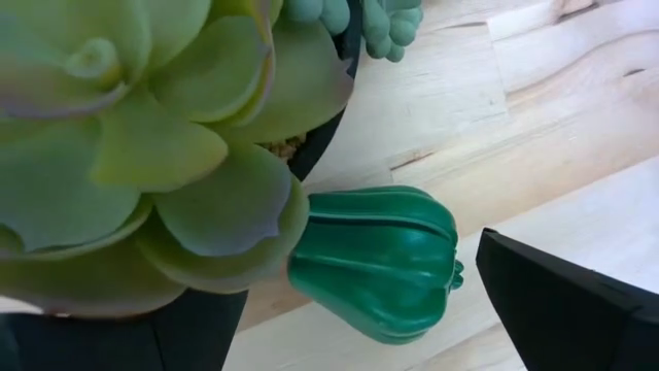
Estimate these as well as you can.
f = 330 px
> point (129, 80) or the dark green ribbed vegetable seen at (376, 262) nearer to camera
point (129, 80)
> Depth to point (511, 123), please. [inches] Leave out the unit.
5.8
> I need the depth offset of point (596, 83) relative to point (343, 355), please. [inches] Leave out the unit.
1.0
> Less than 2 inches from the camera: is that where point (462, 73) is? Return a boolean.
false
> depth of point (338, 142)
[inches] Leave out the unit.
5.1
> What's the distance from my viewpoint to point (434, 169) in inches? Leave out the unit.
5.5
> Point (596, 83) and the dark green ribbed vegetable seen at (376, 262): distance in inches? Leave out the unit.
5.8
